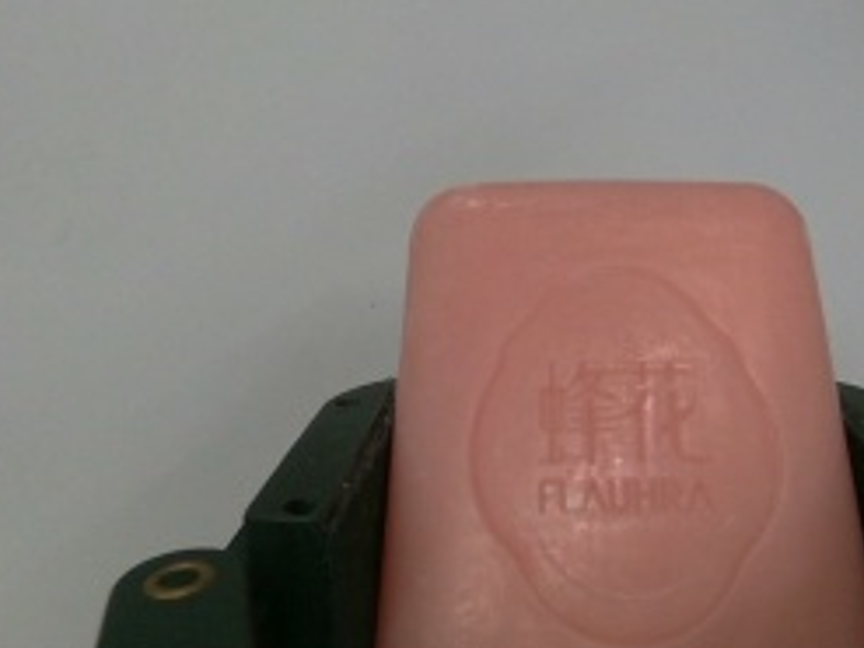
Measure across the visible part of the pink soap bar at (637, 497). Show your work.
Physical span ≈ 4.5 cm
Endpoints: (393, 497), (851, 497)
Apparent span = 851 - 393 = 458 px
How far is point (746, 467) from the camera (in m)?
0.072
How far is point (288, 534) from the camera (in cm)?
6.4
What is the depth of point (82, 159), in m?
0.196
